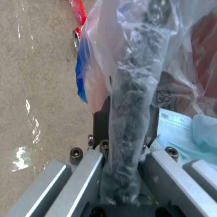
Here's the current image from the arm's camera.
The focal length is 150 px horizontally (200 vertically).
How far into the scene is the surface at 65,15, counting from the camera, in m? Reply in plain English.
The surface at 65,15 is at a depth of 0.484 m.
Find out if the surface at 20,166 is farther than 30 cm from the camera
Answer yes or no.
Yes
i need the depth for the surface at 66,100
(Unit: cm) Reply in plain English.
Relative to the camera, the surface at 66,100 sits at a depth of 43.9 cm.
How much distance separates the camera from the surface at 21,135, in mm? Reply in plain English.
The surface at 21,135 lies at roughly 385 mm from the camera.
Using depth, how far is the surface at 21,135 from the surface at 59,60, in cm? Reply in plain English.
Between the surface at 21,135 and the surface at 59,60, the distance is 20.0 cm.
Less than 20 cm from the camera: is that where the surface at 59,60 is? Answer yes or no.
No
